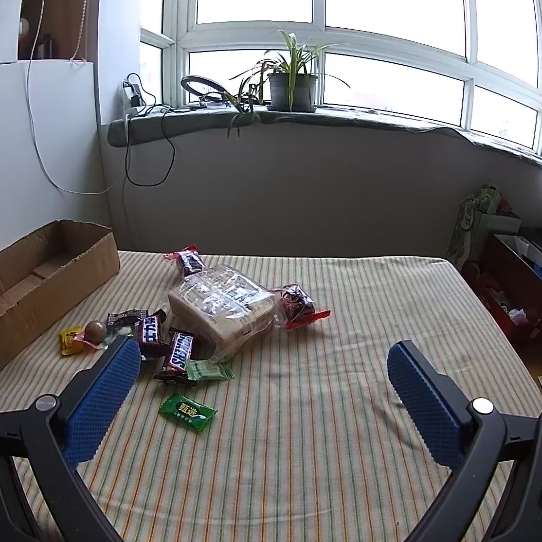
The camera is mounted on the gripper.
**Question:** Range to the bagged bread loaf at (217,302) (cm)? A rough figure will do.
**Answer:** 30 cm

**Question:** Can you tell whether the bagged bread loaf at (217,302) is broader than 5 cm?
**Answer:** yes

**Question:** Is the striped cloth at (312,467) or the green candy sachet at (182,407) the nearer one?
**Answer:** the striped cloth

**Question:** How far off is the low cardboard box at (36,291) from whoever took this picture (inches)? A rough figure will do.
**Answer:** 10 in

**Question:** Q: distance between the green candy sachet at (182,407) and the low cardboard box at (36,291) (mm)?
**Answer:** 211 mm

